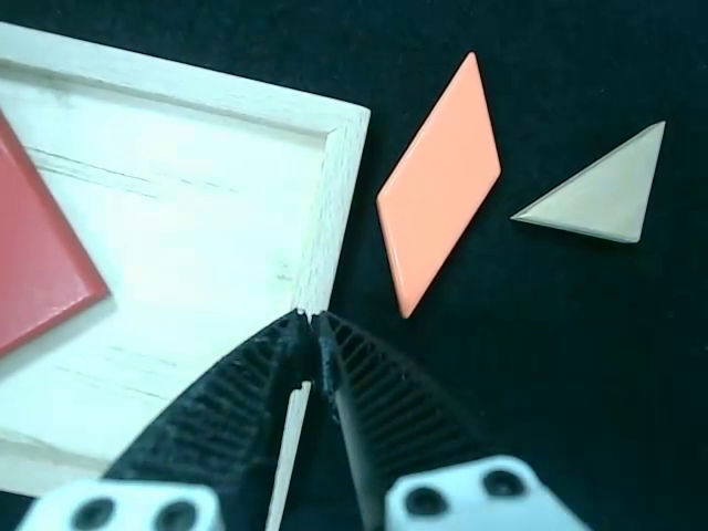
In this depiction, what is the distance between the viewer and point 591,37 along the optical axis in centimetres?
14.6

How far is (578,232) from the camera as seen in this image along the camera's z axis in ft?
0.480

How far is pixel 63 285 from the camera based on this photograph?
13.9 cm

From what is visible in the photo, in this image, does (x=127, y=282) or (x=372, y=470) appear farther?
(x=127, y=282)

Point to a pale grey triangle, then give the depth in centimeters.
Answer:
(597, 195), 14.0 centimeters

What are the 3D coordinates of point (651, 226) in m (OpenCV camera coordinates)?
(0.084, -0.012, 0.148)

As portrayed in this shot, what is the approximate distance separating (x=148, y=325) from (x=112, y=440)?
0.110 feet

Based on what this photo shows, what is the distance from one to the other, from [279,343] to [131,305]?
2.10 inches

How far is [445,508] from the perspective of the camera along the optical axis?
0.073 m

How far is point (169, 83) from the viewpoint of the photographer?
13.9 cm

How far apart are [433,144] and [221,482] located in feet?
0.318

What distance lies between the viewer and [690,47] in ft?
0.485

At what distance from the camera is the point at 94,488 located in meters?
0.074

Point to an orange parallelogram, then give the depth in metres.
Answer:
(440, 184), 0.136 metres

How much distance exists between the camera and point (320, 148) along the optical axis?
142mm

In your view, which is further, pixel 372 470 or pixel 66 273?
pixel 66 273

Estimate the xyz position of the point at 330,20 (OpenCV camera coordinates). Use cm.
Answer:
(-1.0, -7.0, 14.3)
